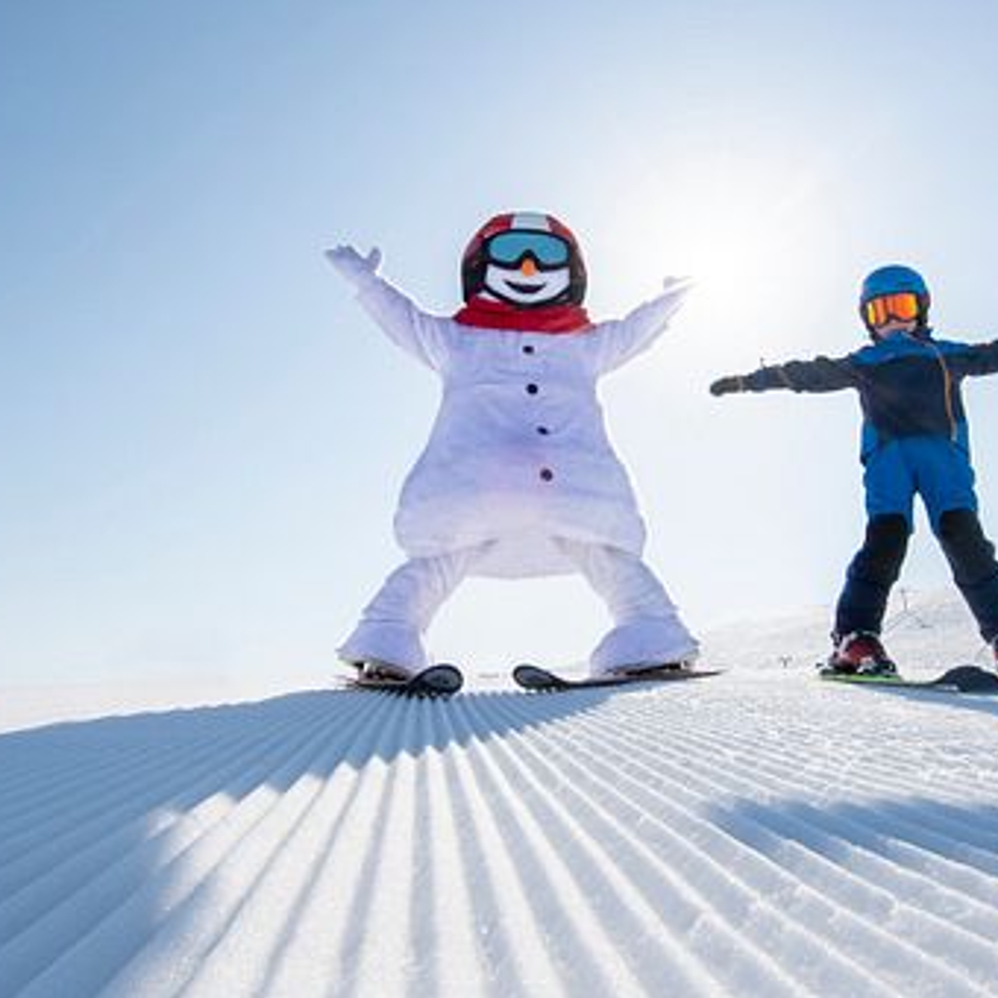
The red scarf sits 3.95 m from the camera.
